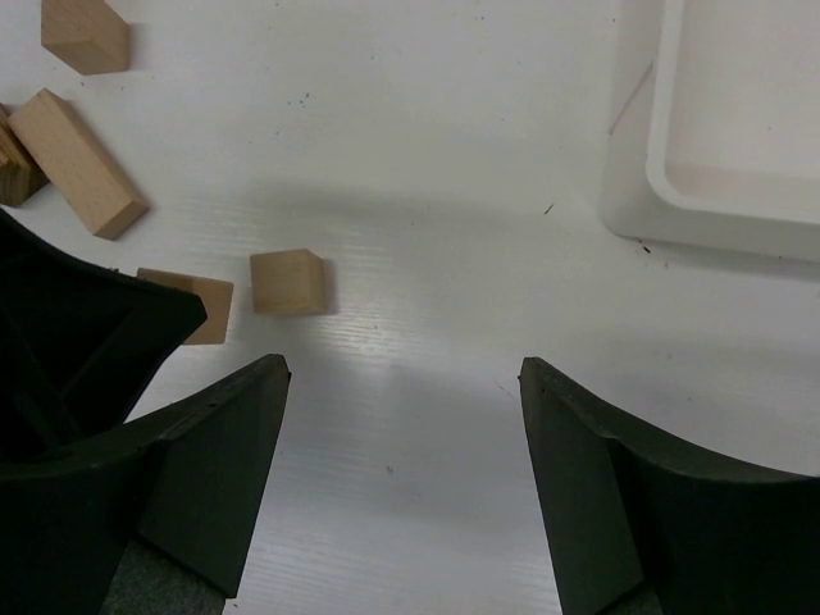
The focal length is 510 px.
Input: To avoid crossing, the arm entering from the image's right edge should take which object, the small cube at (286, 278) or the long pale block at (58, 140)?
Output: the small cube
Input: If you ran np.fliplr on the photo, which side would the small cube at (286, 278) appear on, right or left?
Output: right
Input: In standard image coordinates, where y grows downward, which of the small cube at (286, 278) or the long pale block at (58, 140) has the smaller y value?
Output: the long pale block
Input: Turn the image upside down: which of the long pale block at (58, 140) or the small cube at (286, 278) would now appear higher?
Output: the small cube
